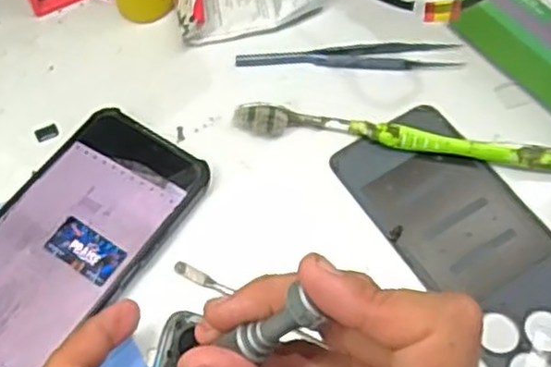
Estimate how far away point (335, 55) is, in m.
0.434
